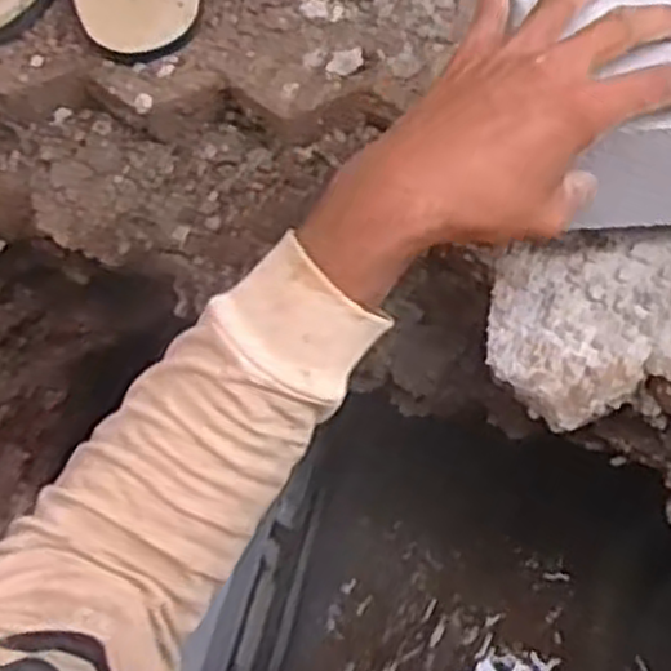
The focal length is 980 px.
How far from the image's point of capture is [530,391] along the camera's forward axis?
22.30 inches

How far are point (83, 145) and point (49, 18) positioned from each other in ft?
0.299

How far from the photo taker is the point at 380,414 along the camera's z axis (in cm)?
166.5

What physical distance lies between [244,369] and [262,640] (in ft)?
3.798

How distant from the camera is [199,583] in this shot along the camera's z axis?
46.6 centimetres

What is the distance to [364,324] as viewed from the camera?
0.429 metres

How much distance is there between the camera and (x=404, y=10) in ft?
2.154

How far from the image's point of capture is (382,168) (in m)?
0.407

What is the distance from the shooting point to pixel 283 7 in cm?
68.3

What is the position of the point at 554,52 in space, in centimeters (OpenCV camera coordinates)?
(9.6, -12.5, 41.2)

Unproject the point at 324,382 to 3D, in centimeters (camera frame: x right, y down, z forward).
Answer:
(-0.3, 1.9, 44.5)

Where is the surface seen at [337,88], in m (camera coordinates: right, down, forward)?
(0.001, -0.166, 0.647)

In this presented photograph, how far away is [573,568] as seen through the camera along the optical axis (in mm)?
1598

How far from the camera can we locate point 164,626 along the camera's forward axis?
0.454 m
